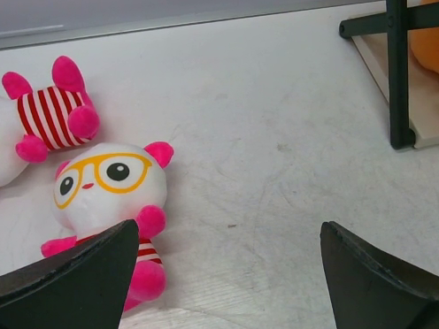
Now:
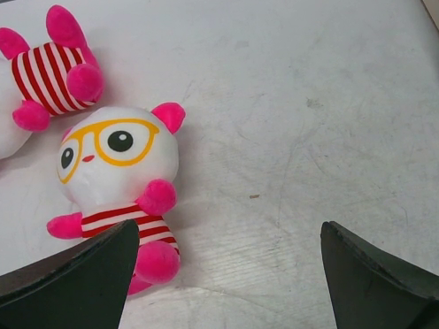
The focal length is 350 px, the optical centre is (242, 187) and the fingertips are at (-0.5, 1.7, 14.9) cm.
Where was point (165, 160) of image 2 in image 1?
[157, 189]
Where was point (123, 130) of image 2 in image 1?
[121, 162]
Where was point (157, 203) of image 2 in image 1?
[148, 226]
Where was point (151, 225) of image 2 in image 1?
[142, 247]
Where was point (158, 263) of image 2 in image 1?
[150, 278]
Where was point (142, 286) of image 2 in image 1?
[131, 305]
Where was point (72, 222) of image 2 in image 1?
[65, 245]
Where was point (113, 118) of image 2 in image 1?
[112, 152]
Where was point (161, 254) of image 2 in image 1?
[152, 270]
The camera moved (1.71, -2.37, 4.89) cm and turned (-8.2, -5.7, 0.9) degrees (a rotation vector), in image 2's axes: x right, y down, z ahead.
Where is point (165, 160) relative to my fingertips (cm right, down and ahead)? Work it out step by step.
Match in image 1: (157, 189)
Lens distortion: small
Without the rotation = (157, 189) rotated by (8.2, 5.7, -0.9) degrees = (192, 140)
Parallax in x = 192 − 165 = 27 px
Pixels from centre = 192 − 242 = -50 px
Depth = (focal length × move right − pixels from centre × move ahead) / parallax = (350 × 1.71 − (-50) × 4.89) / 27 = (598.5 − (-244.5)) / 27 = 843 / 27 = 31.2 cm
Right of the camera = (x − centre x) × depth / focal length = (165 − 242) × 31.2 / 350 = -6.9 cm
Down from the camera = (y − centre y) × depth / focal length = (160 − 187) × 31.2 / 350 = -2.4 cm
From the fingertips = (right, down, depth) − fingertips = (-6.9, -2.4, 31.2) − (-0.5, 1.7, 14.9) = (-6.4, -4.1, 16.3) cm
Is that point where the fingertips would close? no
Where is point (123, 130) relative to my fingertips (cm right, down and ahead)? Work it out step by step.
Match in image 1: (121, 162)
Lens distortion: small
Without the rotation = (121, 162) rotated by (8.2, 5.7, -0.9) degrees = (156, 114)
Parallax in x = 156 − 123 = 33 px
Pixels from centre = 156 − 242 = -86 px
Depth = (focal length × move right − pixels from centre × move ahead) / parallax = (350 × 1.71 − (-86) × 4.89) / 33 = (598.5 − (-420.54)) / 33 = 1019.04 / 33 = 30.9 cm
Right of the camera = (x − centre x) × depth / focal length = (123 − 242) × 30.9 / 350 = -10.5 cm
Down from the camera = (y − centre y) × depth / focal length = (130 − 187) × 30.9 / 350 = -5.0 cm
From the fingertips = (right, down, depth) − fingertips = (-10.5, -5.0, 30.9) − (-0.5, 1.7, 14.9) = (-10.0, -6.7, 16.0) cm
Is that point where the fingertips would close? no
